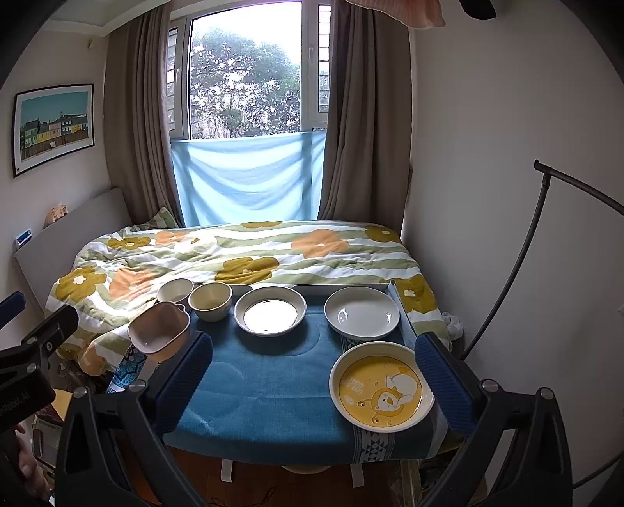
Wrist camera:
depth reading for the yellow plate located at (381, 386) (inches): 15.7
depth reading for the bed located at (234, 253) (inches): 47.3
distance from camera to the blue-covered tabletop located at (265, 394) (inches): 15.6
the spot at pixel (118, 311) / the yellow plate located at (381, 386) distance (inches): 41.4
the spot at pixel (259, 365) compared to the white plate located at (362, 312), nearer: spot at pixel (259, 365)
nearer of the spot at pixel (511, 192) and the spot at pixel (118, 311): spot at pixel (511, 192)
estimated depth of the spot at pixel (137, 289) (inches): 36.9
